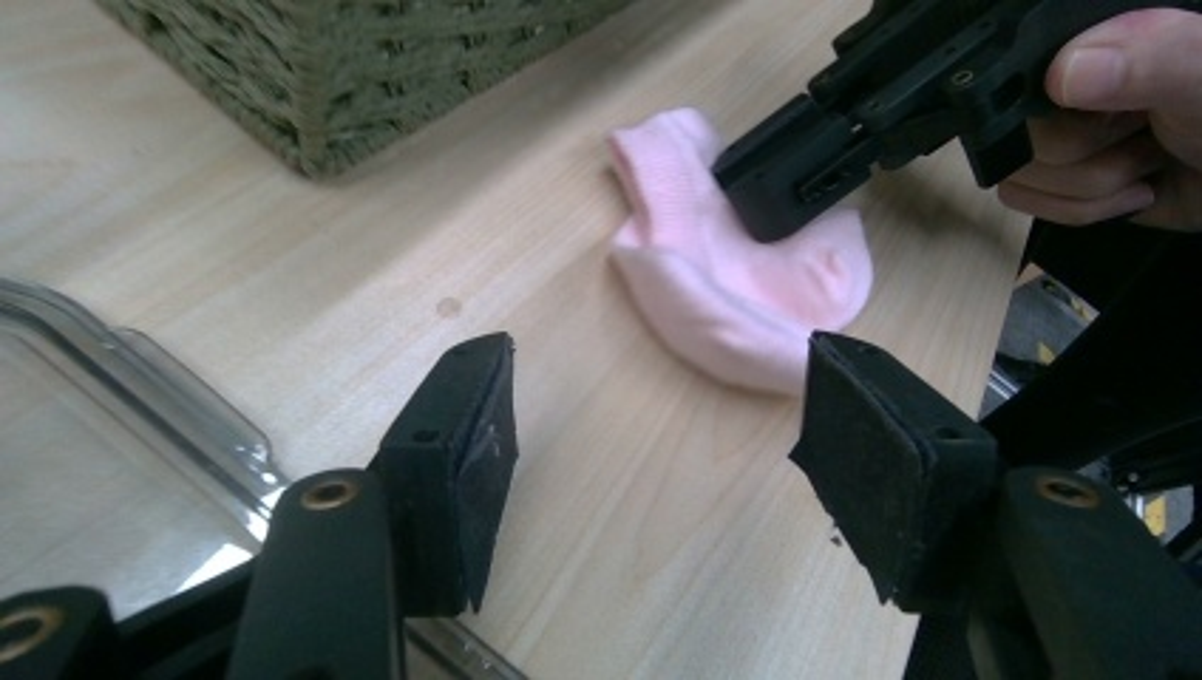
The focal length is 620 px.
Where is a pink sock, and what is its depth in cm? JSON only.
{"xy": [735, 296], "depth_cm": 17.9}
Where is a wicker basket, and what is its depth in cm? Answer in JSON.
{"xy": [333, 75], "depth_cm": 14.0}
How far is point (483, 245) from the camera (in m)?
0.173
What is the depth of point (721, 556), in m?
0.155
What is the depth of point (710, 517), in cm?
15.9
